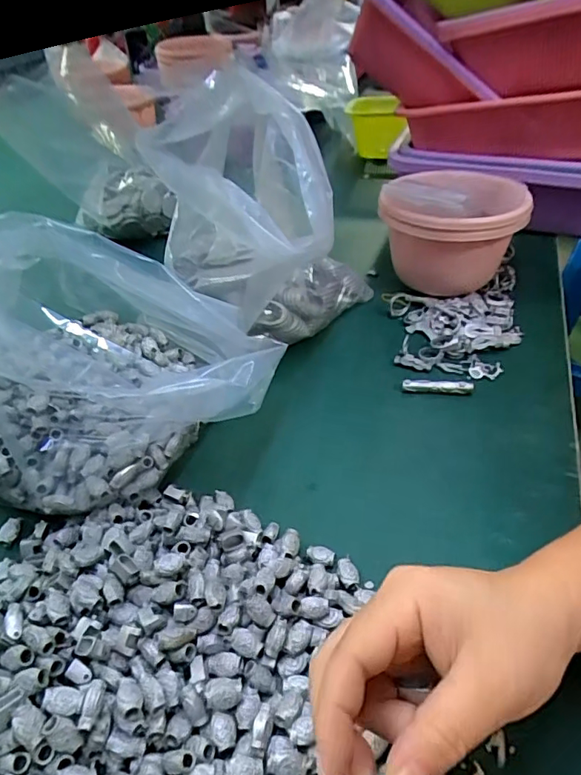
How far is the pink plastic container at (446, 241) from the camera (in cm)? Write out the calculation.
Edge pixels: (378, 209), (533, 209)
True size ≈ 16.4 cm
Size in pixels = 533 - 378 = 155 px
Focal length ≈ 510 px
Depth = focal length * true size / size in pixels = 510 * 16.4 / 155 = 54.0 cm
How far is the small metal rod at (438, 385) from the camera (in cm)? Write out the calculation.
Edge pixels: (402, 384), (474, 387)
True size ≈ 6.4 cm
Size in pixels = sqrt((474 - 402)^2 + (387 - 384)^2) = 72 px
Depth = focal length * true size / size in pixels = 510 * 6.4 / 72 = 45.3 cm
